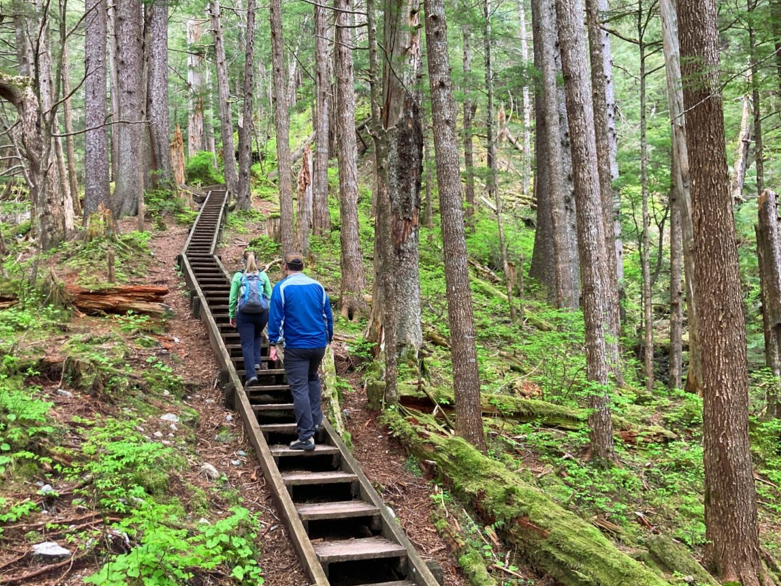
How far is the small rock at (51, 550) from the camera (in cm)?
390.4
